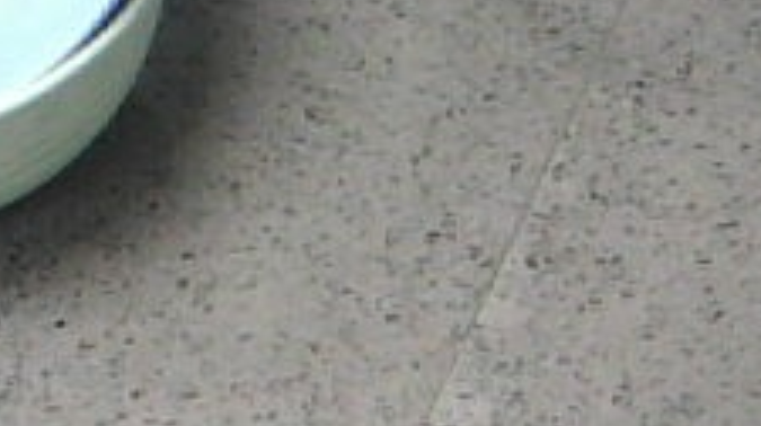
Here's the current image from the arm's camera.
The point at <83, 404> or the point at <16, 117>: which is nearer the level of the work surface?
point at <83, 404>
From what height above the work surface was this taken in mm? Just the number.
282
